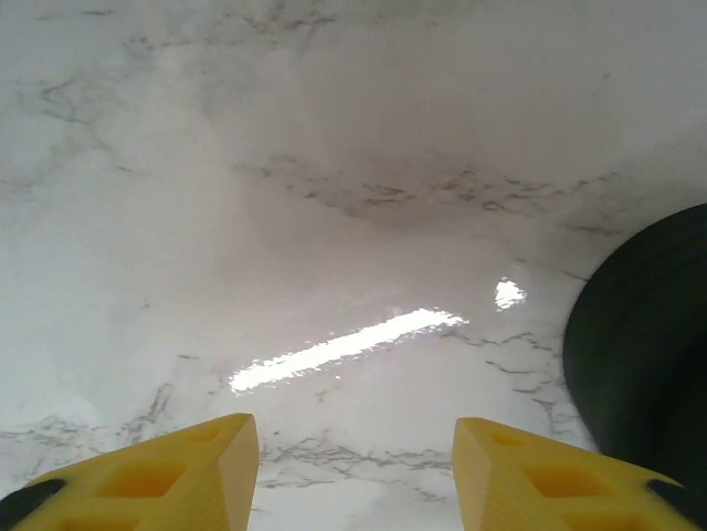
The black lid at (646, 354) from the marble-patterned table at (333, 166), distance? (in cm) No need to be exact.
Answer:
10 centimetres
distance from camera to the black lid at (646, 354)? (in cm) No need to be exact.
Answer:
12 centimetres
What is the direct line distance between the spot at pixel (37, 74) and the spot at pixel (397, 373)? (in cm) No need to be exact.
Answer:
15 centimetres
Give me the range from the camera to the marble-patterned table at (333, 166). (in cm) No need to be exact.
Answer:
13 centimetres
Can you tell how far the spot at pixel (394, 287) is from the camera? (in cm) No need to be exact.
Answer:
14 centimetres
